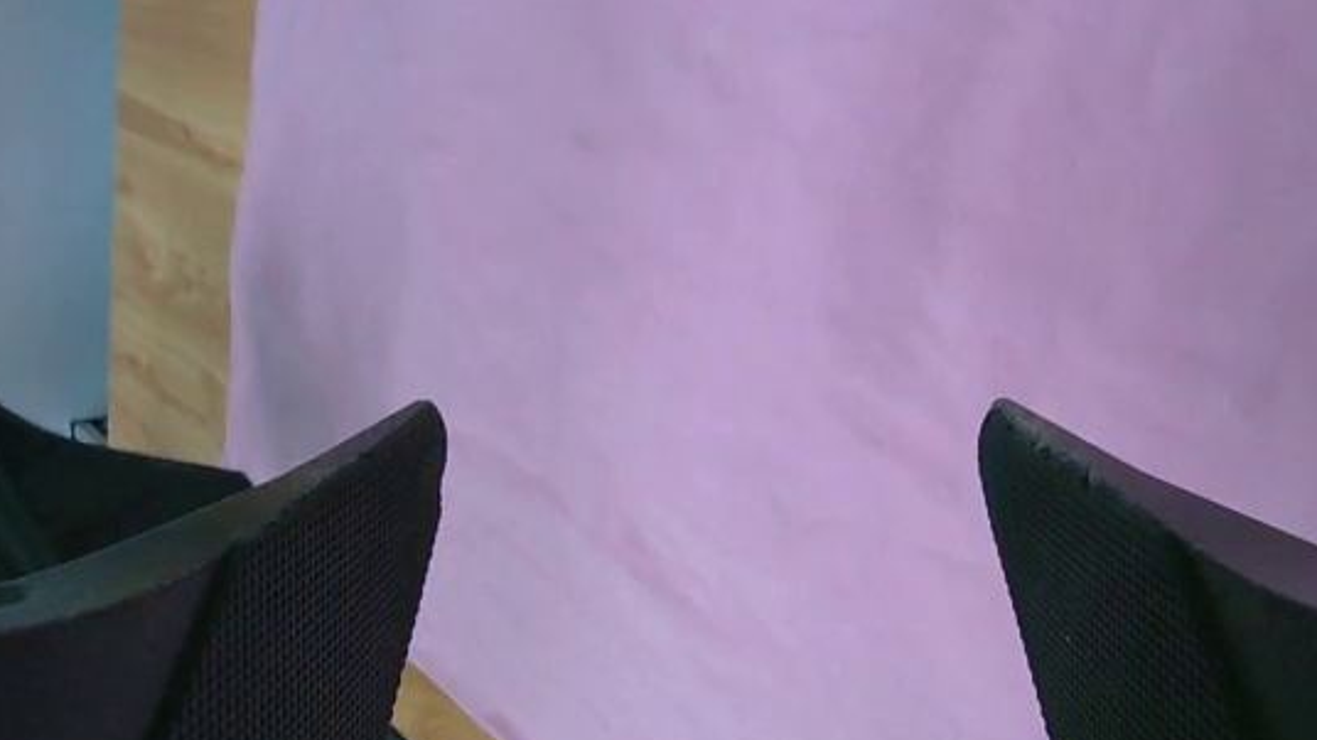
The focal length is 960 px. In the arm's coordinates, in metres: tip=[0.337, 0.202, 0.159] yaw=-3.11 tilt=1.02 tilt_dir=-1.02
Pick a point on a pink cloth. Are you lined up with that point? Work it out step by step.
Pink cloth: pixel (762, 94)
Spot straight below the gripper: (1040, 363)
Gap right in the image ≈ -0.091 m
Gap up in the image ≈ 0.082 m
Image right, in the arm's axes = (cos(yaw), sin(yaw)) = (cos(-3.11), sin(-3.11)) = (-1.000, -0.032)
Image up, in the arm's axes = (-sin(yaw), cos(yaw)) = (0.032, -1.000)
Move = gap right × image right + gap up × image up = -0.091 × (-1.000, -0.032) + 0.082 × (0.032, -1.000) = (0.094, -0.079) m
Target = tip + move = (0.337, 0.202) + (0.094, -0.079) = (0.431, 0.123) m
Length of the move = √(0.094² + (-0.079)²) = 0.123 m
Lined up (within 0.02 m)? 0.123 ≥ 0.02, so no
